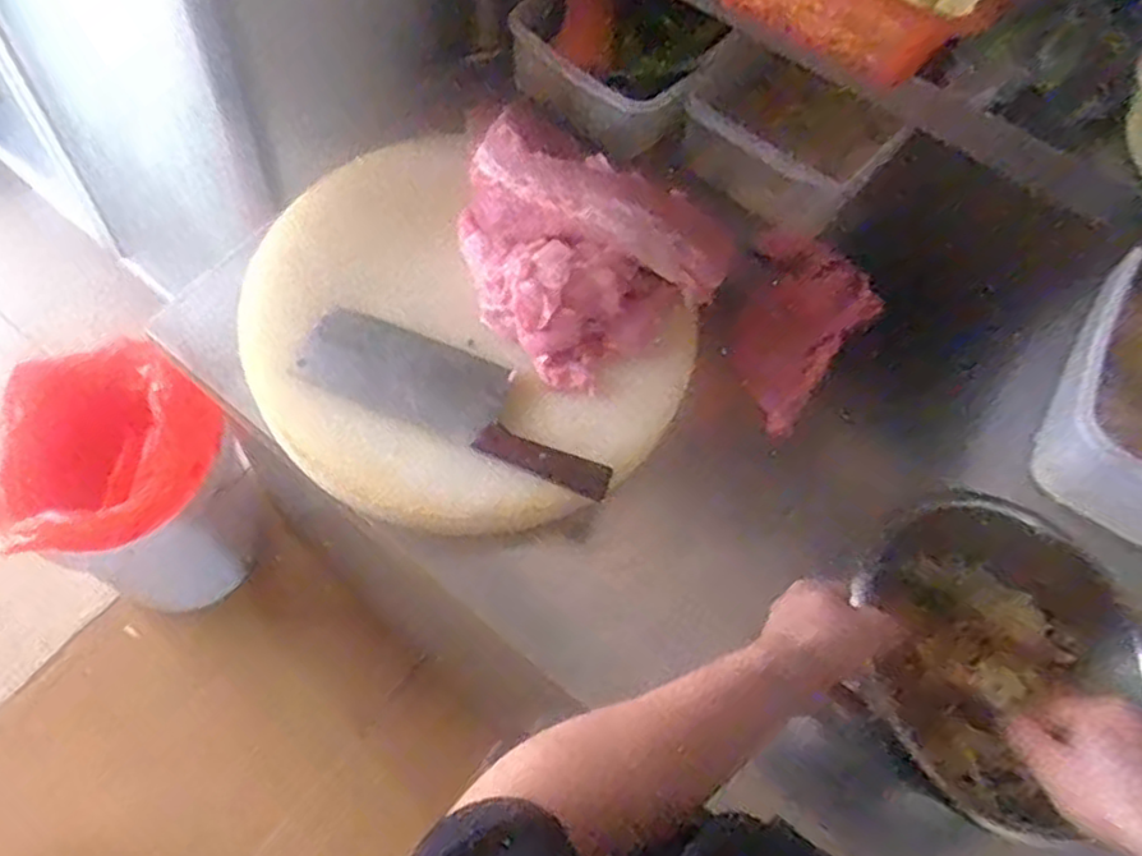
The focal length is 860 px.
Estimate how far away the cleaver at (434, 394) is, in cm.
75.6
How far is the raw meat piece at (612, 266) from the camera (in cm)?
79.0
